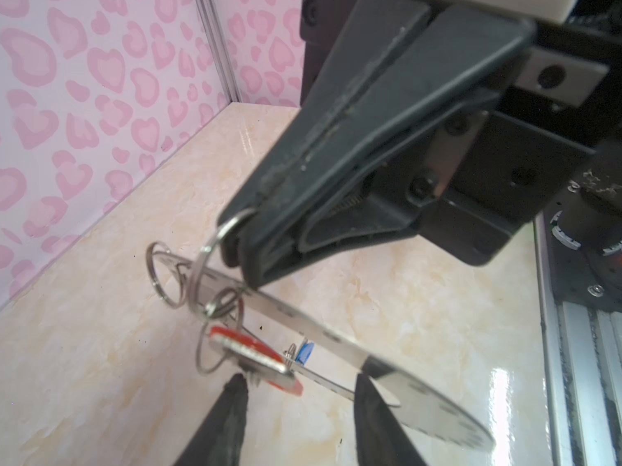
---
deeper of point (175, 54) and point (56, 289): point (175, 54)
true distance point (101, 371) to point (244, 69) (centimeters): 73.1
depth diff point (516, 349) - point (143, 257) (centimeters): -13.8
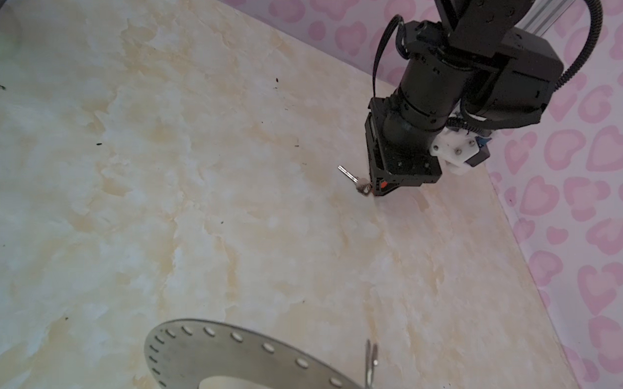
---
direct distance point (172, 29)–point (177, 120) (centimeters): 14.3
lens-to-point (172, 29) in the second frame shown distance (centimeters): 45.6
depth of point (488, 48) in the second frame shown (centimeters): 23.2
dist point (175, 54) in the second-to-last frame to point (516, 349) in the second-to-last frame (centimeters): 80.8
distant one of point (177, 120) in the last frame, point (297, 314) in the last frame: point (177, 120) in the last frame
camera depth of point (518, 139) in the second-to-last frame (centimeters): 8.5
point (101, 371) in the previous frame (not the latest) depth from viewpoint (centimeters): 33.4
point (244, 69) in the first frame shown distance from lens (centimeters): 76.0
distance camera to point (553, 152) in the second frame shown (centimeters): 55.3
